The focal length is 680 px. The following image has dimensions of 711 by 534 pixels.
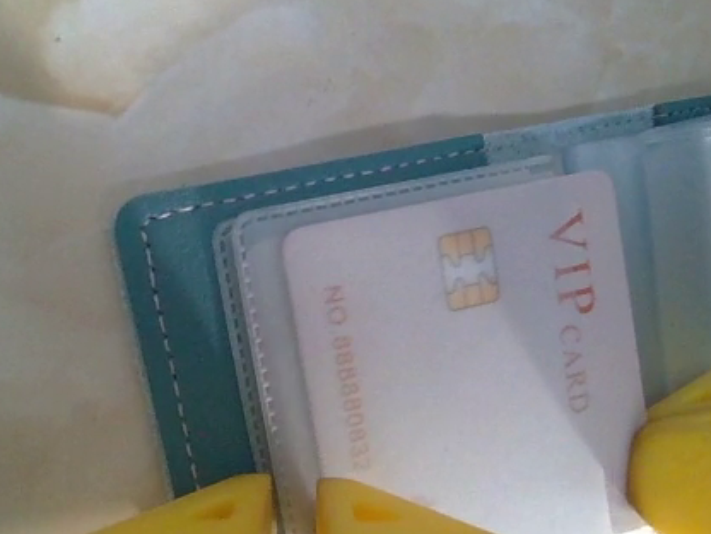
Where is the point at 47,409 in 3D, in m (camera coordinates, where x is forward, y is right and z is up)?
(0.082, -0.039, -0.018)

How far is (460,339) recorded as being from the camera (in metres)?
0.10

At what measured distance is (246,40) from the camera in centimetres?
9.3

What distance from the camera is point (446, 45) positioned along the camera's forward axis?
11.1cm

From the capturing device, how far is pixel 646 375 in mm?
130

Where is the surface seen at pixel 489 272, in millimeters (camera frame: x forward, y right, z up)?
(103, 20, -1)

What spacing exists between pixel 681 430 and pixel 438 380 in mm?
41

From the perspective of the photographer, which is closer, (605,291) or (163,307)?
(163,307)

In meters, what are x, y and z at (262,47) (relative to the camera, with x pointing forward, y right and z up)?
(0.094, -0.013, 0.031)

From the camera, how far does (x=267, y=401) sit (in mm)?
90

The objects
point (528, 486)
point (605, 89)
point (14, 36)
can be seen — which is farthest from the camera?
point (605, 89)

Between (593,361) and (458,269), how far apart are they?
0.097ft

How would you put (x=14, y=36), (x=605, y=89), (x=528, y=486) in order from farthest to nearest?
1. (x=605, y=89)
2. (x=528, y=486)
3. (x=14, y=36)

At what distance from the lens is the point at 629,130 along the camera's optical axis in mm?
131

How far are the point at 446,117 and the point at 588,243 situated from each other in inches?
1.19

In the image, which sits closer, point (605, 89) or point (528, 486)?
point (528, 486)

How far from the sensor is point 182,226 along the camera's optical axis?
0.09 metres

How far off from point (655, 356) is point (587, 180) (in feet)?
0.14

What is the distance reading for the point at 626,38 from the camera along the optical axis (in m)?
0.13

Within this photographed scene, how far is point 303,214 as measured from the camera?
95 millimetres

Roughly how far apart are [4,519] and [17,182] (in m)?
0.04

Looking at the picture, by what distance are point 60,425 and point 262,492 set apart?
2.7 cm

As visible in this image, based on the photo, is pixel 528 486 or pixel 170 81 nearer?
pixel 170 81
